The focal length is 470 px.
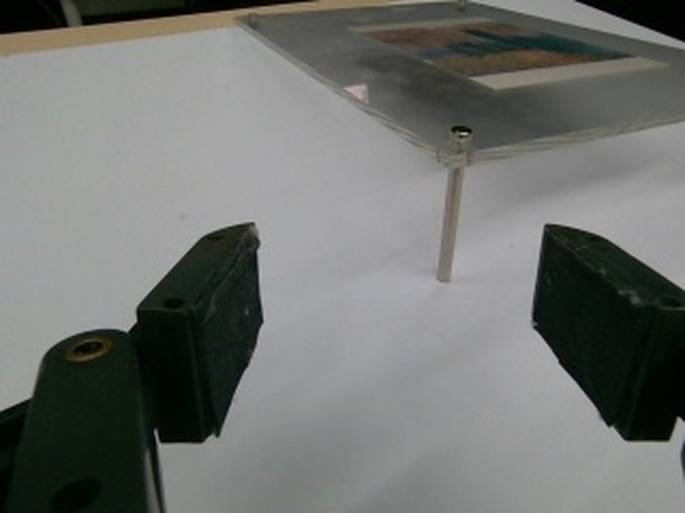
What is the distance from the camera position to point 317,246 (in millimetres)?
223

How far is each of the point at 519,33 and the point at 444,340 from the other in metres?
0.25

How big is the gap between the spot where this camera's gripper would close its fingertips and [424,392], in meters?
0.07

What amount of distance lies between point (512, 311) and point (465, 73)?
0.13 meters

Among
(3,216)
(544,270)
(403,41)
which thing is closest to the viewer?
(544,270)

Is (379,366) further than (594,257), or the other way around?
(379,366)

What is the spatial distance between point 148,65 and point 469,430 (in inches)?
13.15

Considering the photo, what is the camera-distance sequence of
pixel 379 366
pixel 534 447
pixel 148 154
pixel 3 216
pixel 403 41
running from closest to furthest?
pixel 534 447 → pixel 379 366 → pixel 3 216 → pixel 148 154 → pixel 403 41

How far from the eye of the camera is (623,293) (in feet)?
0.24

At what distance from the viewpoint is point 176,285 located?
7.9 cm

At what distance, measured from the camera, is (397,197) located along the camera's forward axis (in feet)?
0.84

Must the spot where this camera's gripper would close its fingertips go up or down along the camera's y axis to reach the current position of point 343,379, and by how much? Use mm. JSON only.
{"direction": "down", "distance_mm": 38}

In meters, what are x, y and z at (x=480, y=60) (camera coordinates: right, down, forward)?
(0.080, -0.114, 0.265)

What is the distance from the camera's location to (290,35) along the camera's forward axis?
1.123 feet

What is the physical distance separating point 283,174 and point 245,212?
3.8 centimetres

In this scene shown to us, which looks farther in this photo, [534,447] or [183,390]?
[534,447]

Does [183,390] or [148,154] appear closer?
[183,390]

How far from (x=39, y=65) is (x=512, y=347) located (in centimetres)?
36.4

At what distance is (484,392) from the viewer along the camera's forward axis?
171 millimetres

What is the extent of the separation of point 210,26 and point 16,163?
272 millimetres

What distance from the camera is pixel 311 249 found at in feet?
0.72

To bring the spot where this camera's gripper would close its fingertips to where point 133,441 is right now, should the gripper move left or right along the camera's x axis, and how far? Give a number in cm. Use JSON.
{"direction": "left", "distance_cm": 4.0}

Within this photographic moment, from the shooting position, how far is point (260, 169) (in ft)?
0.87

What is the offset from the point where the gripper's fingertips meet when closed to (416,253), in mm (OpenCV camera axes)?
(20, -9, 111)

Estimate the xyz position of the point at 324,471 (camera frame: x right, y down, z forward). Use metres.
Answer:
(-0.006, 0.068, 0.148)

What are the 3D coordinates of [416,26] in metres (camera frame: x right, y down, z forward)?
(0.057, -0.178, 0.355)

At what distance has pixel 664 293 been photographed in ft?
0.23
